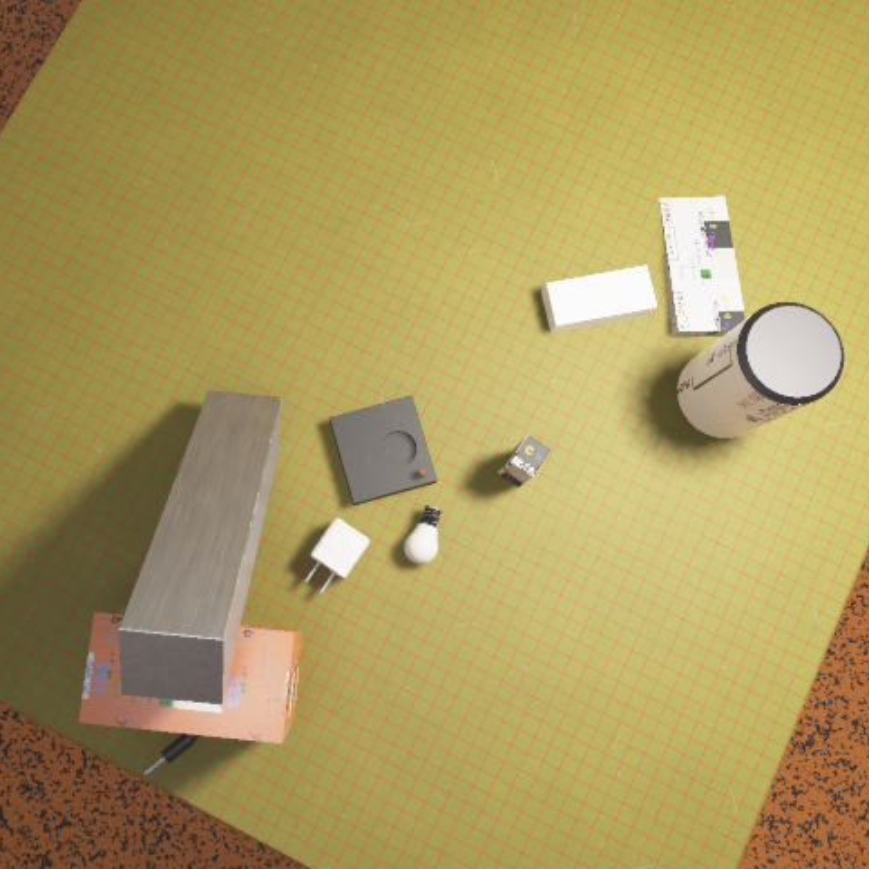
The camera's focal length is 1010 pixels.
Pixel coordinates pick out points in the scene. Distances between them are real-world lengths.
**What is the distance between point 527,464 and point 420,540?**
9.1 centimeters

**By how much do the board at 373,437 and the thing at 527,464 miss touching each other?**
4.5 centimeters

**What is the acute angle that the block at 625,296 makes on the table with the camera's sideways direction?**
12°

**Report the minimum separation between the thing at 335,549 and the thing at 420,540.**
2.4 centimeters

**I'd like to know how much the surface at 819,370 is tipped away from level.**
0°

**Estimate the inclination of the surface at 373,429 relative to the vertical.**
89°

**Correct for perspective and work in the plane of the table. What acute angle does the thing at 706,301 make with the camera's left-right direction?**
88°

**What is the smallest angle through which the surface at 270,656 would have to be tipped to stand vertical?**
90°

